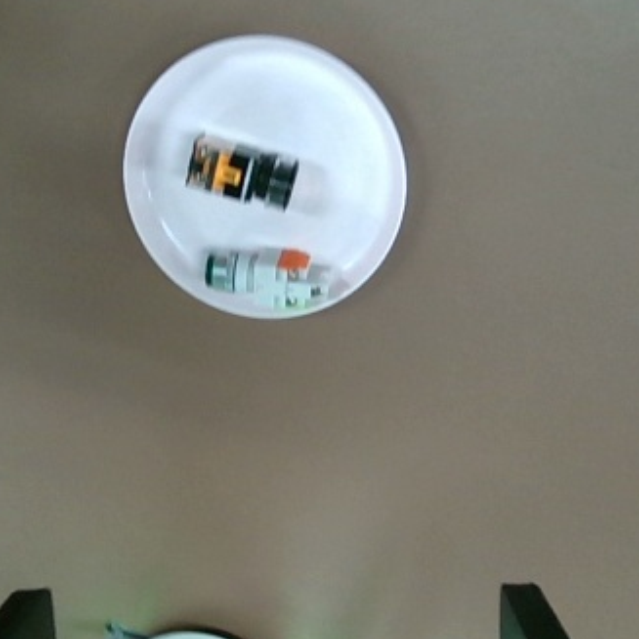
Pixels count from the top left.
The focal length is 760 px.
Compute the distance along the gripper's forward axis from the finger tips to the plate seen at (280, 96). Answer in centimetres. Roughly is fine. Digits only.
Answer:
33
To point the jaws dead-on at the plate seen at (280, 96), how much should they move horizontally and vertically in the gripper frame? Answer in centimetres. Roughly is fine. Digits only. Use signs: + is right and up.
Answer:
(-2, 17)
